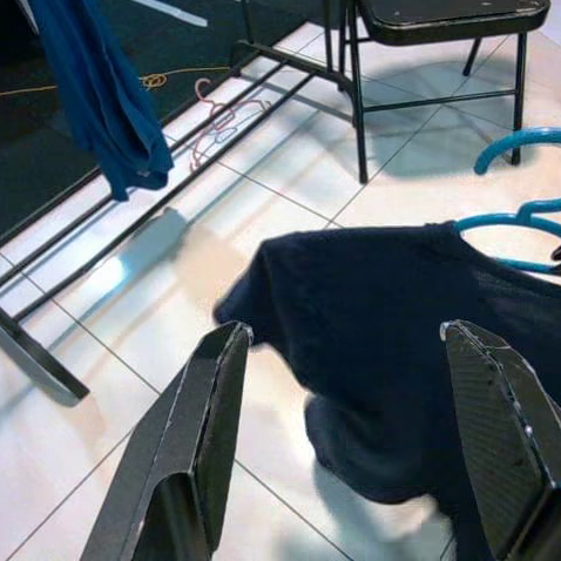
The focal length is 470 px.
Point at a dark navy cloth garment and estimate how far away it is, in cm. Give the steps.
Location: (112, 117)
Endpoints: (63, 104), (136, 78)
Size in pixels = √((136 - 63)² + (104 - 78)²) = 77 px
True size ≈ 12.7 cm
Distance = focal length × true size / size in pixels = 470 × 12.7 / 77 = 77.5 cm
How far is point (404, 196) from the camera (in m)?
1.144
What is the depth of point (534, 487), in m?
0.068
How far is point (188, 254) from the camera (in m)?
1.065
